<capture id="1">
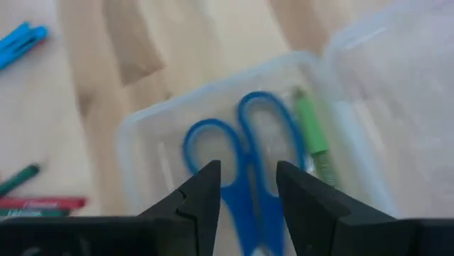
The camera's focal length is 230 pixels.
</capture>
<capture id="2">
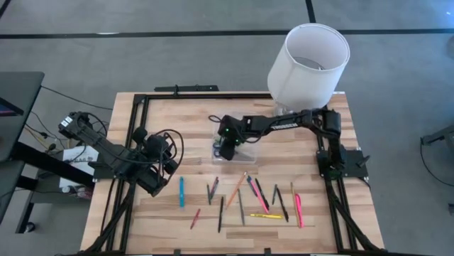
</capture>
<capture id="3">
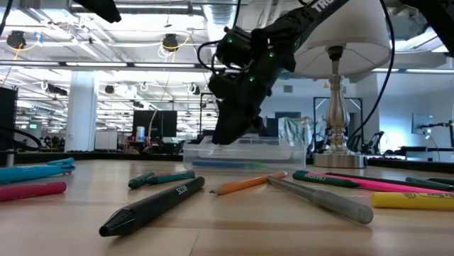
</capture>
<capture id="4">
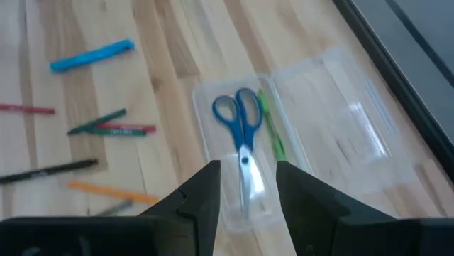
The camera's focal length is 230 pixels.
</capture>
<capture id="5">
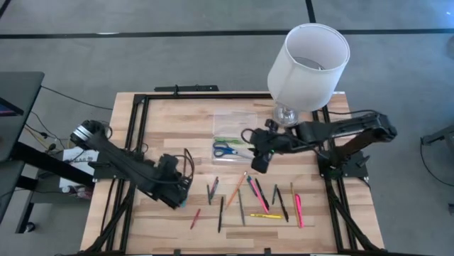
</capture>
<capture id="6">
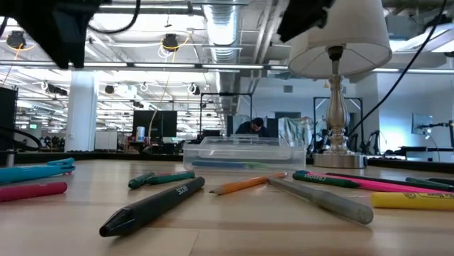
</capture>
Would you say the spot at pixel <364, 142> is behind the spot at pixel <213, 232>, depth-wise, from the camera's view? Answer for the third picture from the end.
Yep
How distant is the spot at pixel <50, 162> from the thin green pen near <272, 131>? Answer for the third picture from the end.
Approx. 325 millimeters
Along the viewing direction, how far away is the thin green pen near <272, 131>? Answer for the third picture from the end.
Approx. 362 millimeters
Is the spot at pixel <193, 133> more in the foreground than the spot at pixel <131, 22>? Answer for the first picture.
Yep
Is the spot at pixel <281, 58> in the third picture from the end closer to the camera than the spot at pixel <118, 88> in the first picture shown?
Nope
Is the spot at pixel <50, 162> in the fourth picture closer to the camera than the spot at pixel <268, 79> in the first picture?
Nope
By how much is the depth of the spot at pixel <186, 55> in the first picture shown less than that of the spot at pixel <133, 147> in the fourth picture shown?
158 millimeters
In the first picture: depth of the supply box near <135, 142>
Approx. 176 millimeters
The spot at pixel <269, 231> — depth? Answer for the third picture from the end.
Approx. 313 millimeters
